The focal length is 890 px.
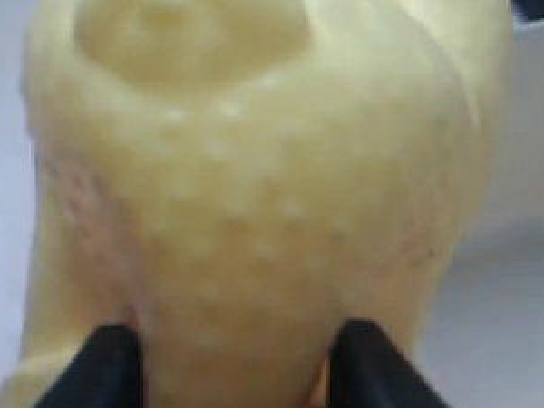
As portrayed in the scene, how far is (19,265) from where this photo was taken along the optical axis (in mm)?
416

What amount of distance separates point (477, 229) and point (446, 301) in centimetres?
4.9

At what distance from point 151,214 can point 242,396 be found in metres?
0.03

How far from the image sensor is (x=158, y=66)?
0.11 m

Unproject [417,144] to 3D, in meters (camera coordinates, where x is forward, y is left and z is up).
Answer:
(0.113, -0.018, 0.008)

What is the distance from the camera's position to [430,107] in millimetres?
115

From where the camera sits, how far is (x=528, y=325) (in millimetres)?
464

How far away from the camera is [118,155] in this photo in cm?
11.0

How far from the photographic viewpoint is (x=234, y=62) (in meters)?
0.11

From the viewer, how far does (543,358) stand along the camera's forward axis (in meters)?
0.45

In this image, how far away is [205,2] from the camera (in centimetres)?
10.7

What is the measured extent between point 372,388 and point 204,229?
27 millimetres

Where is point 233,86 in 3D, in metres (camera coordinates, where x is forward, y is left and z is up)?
(0.108, 0.005, 0.014)

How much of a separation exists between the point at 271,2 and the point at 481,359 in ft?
1.20

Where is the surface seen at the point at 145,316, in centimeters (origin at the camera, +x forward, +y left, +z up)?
(11.6, 1.6, -1.4)

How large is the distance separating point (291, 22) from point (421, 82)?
0.062 ft

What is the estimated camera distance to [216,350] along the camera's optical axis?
0.11 meters

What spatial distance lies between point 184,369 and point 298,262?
0.066ft
